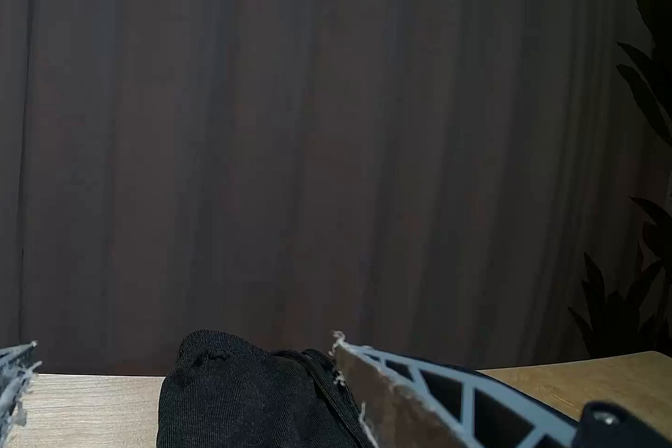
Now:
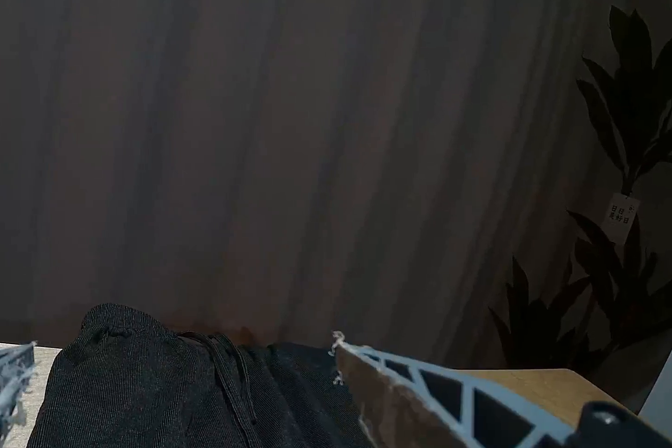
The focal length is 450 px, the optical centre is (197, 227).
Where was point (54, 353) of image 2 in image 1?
[158, 379]
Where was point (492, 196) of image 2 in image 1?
[554, 193]
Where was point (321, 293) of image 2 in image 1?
[394, 312]
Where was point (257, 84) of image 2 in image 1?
[303, 113]
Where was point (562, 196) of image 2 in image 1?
[622, 183]
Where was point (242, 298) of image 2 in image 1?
[314, 326]
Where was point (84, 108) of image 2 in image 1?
[142, 157]
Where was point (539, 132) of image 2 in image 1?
[588, 122]
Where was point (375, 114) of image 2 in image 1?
[424, 126]
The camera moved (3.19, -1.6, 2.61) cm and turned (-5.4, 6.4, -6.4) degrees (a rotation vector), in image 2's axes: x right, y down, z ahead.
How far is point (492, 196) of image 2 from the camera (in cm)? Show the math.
Same point in image 1: (554, 193)
Lens distortion: too large to triangulate
Depth ≈ 123.1 cm
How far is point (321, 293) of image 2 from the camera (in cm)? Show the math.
Same point in image 1: (394, 312)
Lens distortion: small
Corrected for the turn = (394, 312) rotated by (5.4, -6.4, 6.4) degrees = (327, 284)
Disparity in y = 284 - 293 = -9 px, too small to triangulate
Depth ≈ 123.6 cm
